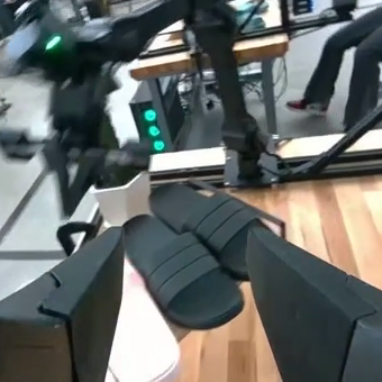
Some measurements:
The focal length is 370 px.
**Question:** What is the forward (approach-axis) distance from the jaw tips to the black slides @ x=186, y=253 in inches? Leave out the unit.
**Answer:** 13.0

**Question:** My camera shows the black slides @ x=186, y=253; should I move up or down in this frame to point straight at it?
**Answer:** down

